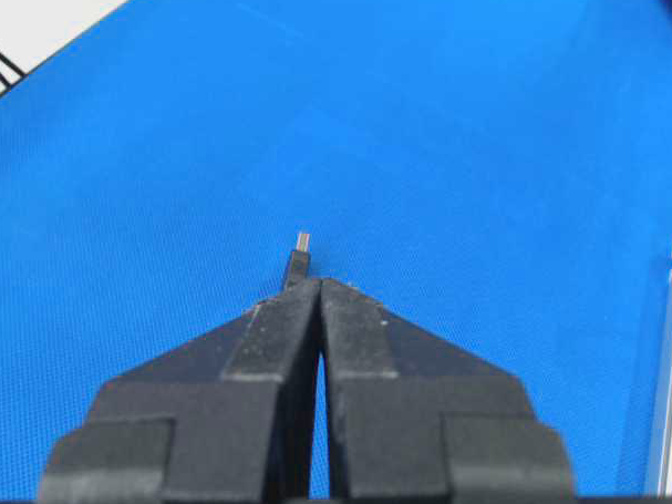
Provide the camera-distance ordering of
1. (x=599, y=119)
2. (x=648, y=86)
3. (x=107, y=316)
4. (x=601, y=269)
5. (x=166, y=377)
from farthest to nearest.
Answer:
(x=648, y=86), (x=599, y=119), (x=601, y=269), (x=107, y=316), (x=166, y=377)

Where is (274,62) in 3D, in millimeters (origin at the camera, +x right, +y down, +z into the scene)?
(-31, -94, 356)

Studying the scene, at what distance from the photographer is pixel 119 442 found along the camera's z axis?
3.09 inches

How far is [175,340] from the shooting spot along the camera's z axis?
0.815 feet

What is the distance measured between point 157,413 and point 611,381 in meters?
0.239

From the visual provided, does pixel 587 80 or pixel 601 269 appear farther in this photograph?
pixel 587 80

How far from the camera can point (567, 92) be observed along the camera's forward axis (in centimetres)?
40.0

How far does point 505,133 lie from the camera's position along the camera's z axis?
365mm

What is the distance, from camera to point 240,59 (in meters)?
0.351

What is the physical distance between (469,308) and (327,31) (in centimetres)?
17.8

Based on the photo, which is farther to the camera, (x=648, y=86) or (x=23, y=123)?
(x=648, y=86)

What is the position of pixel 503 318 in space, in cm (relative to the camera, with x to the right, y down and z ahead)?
(6.7, 2.7, 29.0)

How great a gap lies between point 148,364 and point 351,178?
226 mm

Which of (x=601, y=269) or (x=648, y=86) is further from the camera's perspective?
(x=648, y=86)

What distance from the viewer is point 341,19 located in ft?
1.289

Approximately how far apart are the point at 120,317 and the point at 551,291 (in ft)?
0.575

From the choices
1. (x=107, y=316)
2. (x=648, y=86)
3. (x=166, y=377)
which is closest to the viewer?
(x=166, y=377)

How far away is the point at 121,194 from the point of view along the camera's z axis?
0.927 ft

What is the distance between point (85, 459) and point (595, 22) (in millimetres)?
457

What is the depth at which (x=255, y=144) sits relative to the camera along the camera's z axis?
0.318 metres

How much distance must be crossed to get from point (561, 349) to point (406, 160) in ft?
0.362

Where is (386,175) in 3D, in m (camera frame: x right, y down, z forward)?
(0.023, -0.034, 0.325)

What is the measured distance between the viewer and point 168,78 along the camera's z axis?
1.085ft
